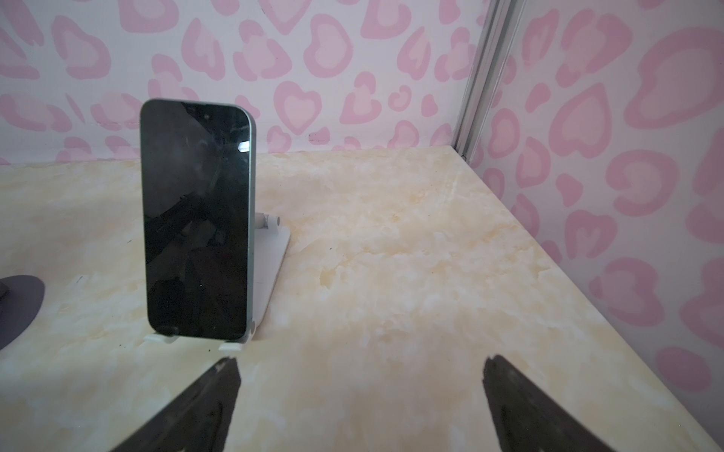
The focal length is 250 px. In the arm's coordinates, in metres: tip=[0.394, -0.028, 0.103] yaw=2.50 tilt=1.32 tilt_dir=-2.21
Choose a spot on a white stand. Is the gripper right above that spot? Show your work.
White stand: pixel (272, 236)
Going straight down, the gripper lands at: (353, 439)
Gap right in the picture ≈ -0.084 m
Gap up in the picture ≈ 0.152 m
Picture right, in the arm's axes = (cos(yaw), sin(yaw)) = (cos(2.50), sin(2.50)) = (-0.801, 0.598)
Picture up, in the arm's axes = (-sin(yaw), cos(yaw)) = (-0.598, -0.801)
Move = gap right · picture right + gap up · picture up = -0.084 · (-0.801, 0.598) + 0.152 · (-0.598, -0.801) = (-0.024, -0.172) m
New position = tip + move = (0.394, -0.028) + (-0.024, -0.172) = (0.370, -0.200) m
Distance to move = √((-0.024)² + (-0.172)²) = 0.174 m
Lined up (within 0.02 m)? 0.174 ≥ 0.02, so no
